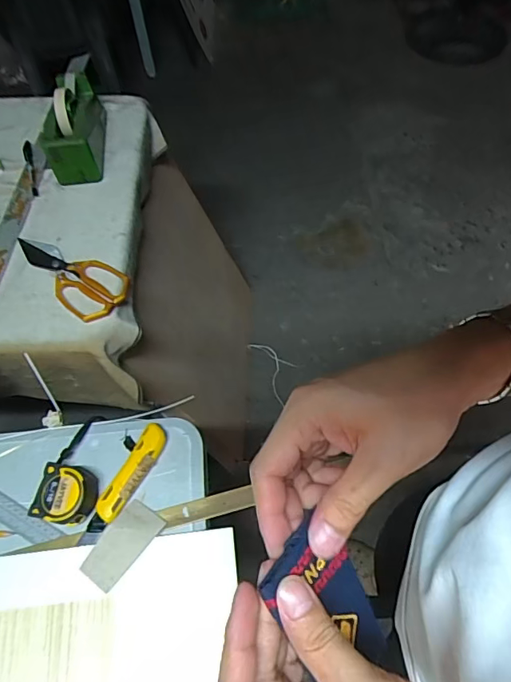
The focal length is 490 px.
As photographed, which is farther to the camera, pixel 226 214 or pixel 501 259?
pixel 226 214

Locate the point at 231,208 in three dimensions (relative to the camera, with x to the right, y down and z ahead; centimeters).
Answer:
(-9.4, -50.8, 186.9)

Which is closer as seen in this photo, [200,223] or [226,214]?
[200,223]

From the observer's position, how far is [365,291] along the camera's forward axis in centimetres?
165.4

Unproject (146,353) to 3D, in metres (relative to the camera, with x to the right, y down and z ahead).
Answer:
(-0.204, 0.023, 0.908)

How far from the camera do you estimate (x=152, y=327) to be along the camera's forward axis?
37.80 inches

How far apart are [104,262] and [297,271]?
95.5 cm

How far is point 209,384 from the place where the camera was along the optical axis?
3.960 ft

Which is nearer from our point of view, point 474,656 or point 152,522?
point 474,656

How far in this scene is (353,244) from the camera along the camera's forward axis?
175.9 cm

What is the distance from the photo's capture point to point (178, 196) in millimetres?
1172

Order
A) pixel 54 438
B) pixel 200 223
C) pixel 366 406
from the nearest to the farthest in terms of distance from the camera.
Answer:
pixel 366 406, pixel 54 438, pixel 200 223

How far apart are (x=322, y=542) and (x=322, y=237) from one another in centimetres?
161.6

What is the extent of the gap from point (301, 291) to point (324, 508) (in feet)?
4.64

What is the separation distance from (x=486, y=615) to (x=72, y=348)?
614mm

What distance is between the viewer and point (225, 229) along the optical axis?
184.7cm

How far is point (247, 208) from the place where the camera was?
1.88 metres

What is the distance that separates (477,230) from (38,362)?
1.60 metres

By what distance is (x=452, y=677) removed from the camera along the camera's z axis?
357mm

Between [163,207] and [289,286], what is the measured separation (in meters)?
0.64

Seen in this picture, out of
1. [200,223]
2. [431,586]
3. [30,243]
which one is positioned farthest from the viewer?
[200,223]

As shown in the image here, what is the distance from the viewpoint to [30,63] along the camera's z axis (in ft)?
6.20

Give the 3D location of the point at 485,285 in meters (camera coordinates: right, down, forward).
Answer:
(0.773, -0.187, 1.636)
